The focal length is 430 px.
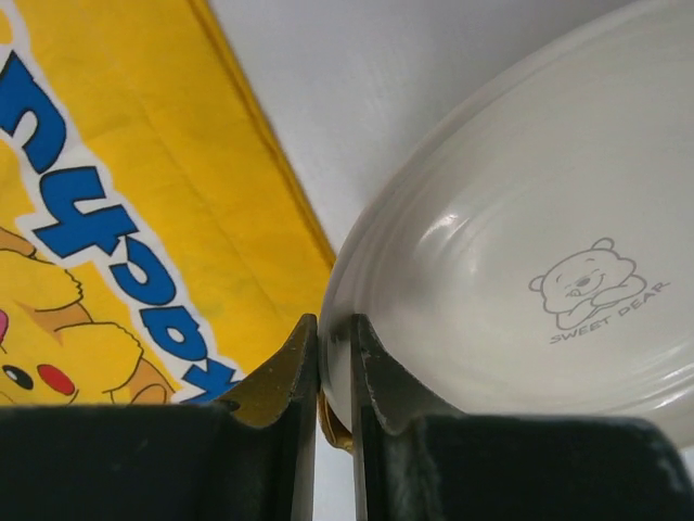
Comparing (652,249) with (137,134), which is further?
(137,134)

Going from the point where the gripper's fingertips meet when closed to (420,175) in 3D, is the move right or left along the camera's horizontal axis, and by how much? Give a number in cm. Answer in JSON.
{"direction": "right", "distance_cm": 2.4}

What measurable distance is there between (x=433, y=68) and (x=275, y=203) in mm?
86

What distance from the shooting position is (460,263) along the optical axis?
13.9 cm

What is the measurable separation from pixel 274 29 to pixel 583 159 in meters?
0.11

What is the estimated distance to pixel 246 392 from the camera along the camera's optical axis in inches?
3.20

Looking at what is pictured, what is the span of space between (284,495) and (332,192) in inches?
5.34

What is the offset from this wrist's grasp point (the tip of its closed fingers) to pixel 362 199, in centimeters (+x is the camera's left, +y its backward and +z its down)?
(-1.0, -3.0, -4.7)

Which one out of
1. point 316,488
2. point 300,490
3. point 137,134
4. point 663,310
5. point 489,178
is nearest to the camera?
point 300,490

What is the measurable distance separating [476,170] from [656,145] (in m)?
0.05

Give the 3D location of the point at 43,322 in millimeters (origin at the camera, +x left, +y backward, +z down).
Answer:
(214, -297, 41)

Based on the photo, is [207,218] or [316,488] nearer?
[207,218]

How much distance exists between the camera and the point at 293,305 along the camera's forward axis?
0.22 meters

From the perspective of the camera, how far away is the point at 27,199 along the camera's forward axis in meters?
0.23

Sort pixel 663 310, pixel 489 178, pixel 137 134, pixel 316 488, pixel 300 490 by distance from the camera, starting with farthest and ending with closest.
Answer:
pixel 316 488
pixel 137 134
pixel 663 310
pixel 489 178
pixel 300 490

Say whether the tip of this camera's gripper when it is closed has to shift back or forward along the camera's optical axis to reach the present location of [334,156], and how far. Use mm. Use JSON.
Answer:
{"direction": "forward", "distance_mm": 23}

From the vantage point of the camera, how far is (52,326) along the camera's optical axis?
296 mm

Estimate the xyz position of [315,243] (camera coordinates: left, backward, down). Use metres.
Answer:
(0.015, -0.196, -0.009)

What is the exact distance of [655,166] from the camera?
12.2 cm

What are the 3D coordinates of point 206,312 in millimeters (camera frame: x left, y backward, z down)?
(81, -244, 27)

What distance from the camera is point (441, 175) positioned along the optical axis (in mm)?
119

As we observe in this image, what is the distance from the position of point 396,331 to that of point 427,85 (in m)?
0.09

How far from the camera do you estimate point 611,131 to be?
0.378 feet

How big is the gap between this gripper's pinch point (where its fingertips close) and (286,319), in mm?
86

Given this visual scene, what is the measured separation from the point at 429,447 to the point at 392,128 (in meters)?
0.14

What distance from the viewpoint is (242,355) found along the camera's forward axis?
0.26 metres

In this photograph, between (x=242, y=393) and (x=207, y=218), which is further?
(x=207, y=218)
